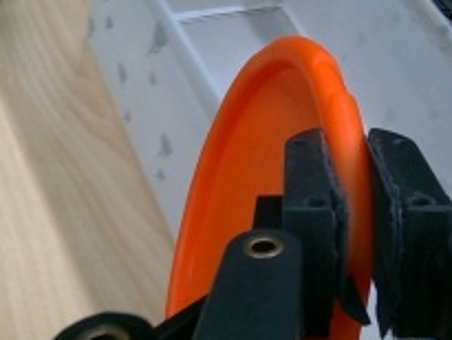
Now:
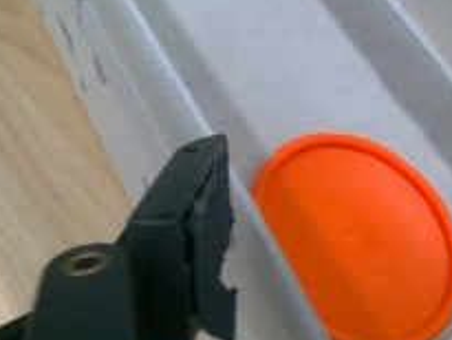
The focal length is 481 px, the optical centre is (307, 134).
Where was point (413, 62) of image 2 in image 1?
hidden
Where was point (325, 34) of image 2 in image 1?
hidden
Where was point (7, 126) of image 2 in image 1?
[95, 197]
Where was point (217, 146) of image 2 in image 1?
on the gripper
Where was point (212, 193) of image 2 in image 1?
on the gripper
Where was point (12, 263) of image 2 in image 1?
[98, 294]
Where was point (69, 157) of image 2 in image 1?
[136, 222]
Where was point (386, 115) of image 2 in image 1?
hidden
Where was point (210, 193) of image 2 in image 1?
on the gripper
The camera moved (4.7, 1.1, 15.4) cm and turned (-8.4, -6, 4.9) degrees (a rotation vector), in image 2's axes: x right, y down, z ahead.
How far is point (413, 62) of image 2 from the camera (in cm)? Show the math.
Match in image 1: hidden, so can't triangulate
Depth ≈ 40.5 cm
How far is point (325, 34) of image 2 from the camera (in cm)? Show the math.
Match in image 1: hidden, so can't triangulate
Depth ≈ 39.7 cm
